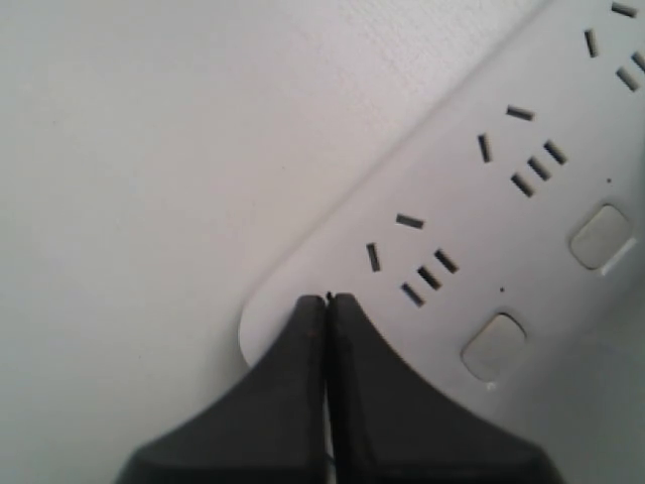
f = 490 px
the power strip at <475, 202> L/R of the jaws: right
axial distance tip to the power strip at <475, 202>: 2.4 centimetres
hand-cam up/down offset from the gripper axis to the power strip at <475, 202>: up: 3.0 centimetres
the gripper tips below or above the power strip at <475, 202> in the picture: below
